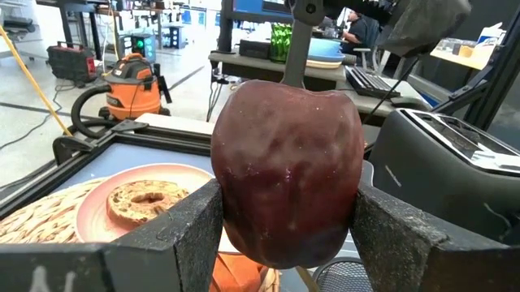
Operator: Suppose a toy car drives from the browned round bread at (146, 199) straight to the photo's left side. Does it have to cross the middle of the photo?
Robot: no
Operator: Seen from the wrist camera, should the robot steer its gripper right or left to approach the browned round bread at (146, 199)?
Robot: left
